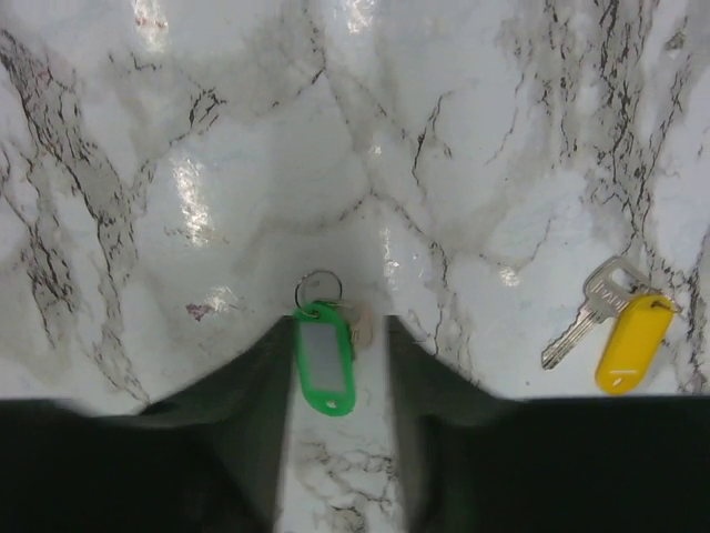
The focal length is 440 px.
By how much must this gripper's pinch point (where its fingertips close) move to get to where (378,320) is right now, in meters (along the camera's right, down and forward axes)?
(0.014, 0.000, 0.016)

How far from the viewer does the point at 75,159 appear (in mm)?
133

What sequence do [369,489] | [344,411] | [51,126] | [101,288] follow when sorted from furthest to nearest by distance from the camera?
[369,489] > [344,411] > [101,288] > [51,126]

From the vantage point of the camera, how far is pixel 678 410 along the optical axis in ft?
0.109

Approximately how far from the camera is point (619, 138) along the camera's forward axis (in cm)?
14.9

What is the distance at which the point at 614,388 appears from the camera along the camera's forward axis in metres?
0.189

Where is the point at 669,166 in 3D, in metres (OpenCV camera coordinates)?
(0.112, -0.037, 0.155)

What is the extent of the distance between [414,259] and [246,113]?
7.4 cm

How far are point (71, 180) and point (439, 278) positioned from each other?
0.416 feet

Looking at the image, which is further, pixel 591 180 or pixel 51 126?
pixel 591 180

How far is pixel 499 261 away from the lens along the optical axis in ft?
0.530

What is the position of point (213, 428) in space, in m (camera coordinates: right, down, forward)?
(-0.021, 0.023, 0.064)

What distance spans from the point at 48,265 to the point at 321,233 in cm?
9.2

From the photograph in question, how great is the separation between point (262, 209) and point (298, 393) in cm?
7.5

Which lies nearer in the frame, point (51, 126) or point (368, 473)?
point (51, 126)

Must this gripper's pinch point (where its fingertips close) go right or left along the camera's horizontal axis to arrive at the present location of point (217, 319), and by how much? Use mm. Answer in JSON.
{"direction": "left", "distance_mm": 45}

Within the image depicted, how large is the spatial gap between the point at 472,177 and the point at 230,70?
0.276 ft

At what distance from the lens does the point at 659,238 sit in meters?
0.166

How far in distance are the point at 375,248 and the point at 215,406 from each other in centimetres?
9.1

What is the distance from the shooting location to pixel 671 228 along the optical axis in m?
0.165

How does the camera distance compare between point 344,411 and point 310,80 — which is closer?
point 310,80

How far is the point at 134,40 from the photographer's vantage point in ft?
0.404

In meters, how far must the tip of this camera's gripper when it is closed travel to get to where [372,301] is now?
0.019

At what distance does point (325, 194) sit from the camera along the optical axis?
145mm

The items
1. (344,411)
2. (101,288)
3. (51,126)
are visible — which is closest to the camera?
(51,126)

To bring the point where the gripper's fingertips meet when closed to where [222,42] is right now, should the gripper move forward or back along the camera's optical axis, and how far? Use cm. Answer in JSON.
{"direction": "back", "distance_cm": 2.3}

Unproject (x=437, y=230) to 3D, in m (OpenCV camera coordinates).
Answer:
(0.028, -0.014, 0.154)
